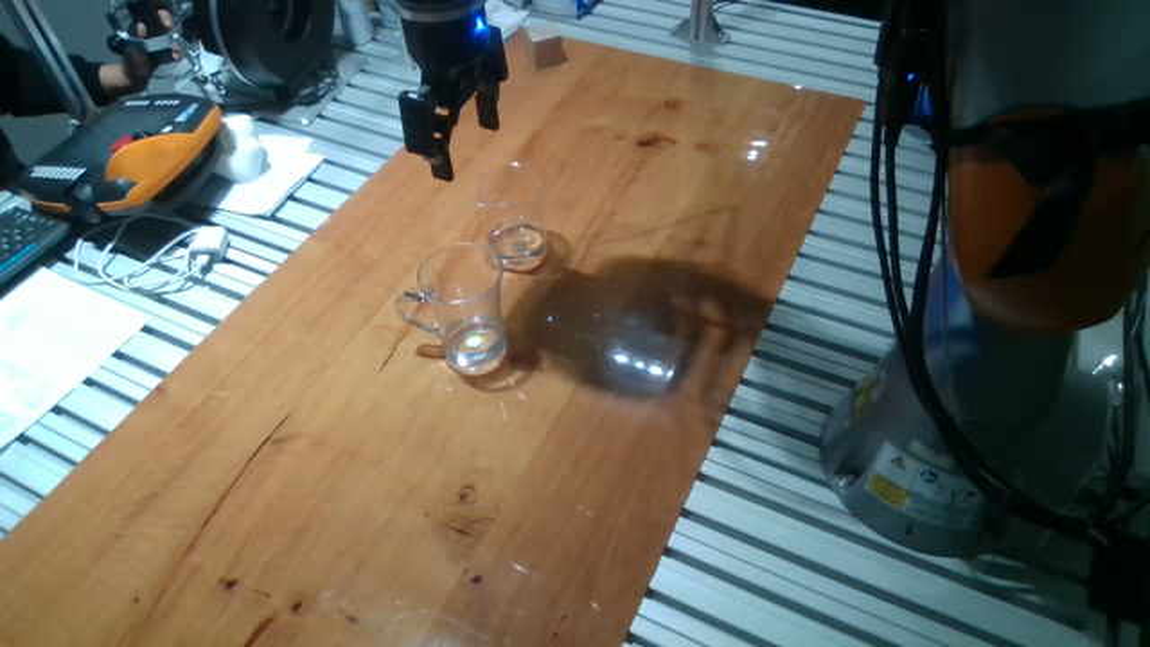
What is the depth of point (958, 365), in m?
0.658
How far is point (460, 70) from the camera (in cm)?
75.8
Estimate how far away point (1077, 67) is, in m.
0.443
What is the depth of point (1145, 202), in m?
0.459
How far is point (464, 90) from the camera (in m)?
0.758
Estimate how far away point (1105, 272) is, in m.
0.472
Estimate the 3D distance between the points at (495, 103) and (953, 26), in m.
0.464
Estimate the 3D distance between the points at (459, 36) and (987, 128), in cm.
42.8
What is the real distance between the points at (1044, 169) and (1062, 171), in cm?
0.9
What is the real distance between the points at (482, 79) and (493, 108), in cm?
5.5
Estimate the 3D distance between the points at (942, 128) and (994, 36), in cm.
6.5
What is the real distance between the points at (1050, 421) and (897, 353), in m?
0.123
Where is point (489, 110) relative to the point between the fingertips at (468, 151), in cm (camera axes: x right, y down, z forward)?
2.1, -4.4, 0.7
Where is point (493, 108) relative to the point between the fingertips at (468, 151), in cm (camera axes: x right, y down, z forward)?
2.5, -4.4, 0.3
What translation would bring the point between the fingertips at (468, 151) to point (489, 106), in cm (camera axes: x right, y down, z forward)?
2.1, -4.6, 0.4
